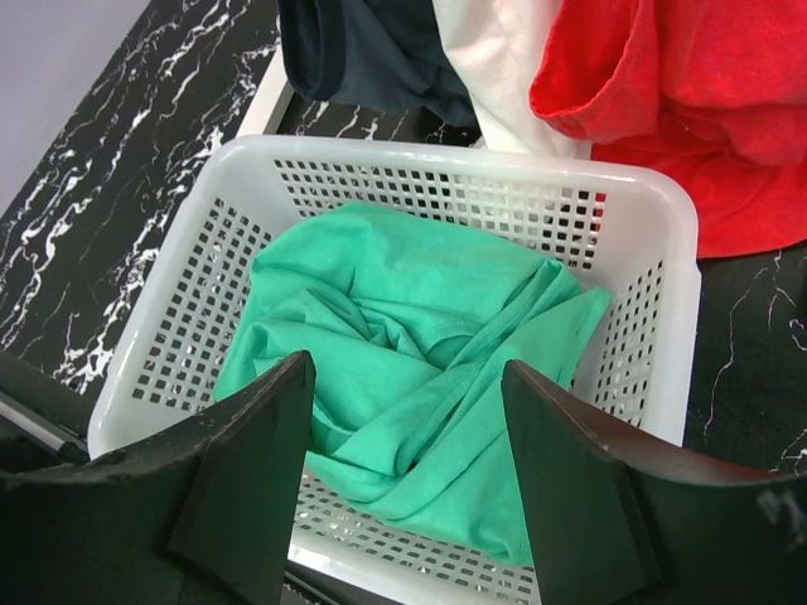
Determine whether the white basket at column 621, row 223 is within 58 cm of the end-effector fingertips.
Yes

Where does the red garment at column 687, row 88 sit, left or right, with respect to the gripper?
right

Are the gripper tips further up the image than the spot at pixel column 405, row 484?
Yes

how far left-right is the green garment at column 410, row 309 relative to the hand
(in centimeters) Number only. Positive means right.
0.4

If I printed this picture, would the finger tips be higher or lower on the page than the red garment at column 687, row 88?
Lower

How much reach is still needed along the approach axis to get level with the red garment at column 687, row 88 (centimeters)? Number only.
15.7

